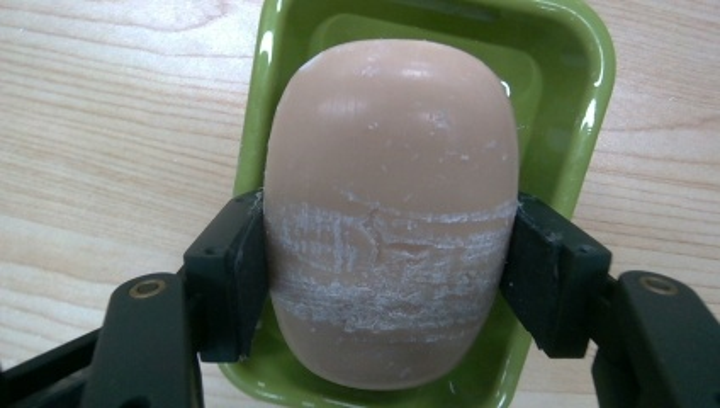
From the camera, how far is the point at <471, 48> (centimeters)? 12.0
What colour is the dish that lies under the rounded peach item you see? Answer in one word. Green
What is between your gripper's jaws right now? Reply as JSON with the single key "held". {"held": "soap bar"}
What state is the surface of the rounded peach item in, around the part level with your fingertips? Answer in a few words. Scuffed and cracked, with whitish marks
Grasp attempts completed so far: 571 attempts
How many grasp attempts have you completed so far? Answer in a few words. 571 attempts
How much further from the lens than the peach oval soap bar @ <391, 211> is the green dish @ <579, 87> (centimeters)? 3.4
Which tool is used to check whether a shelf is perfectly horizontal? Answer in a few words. A spirit level
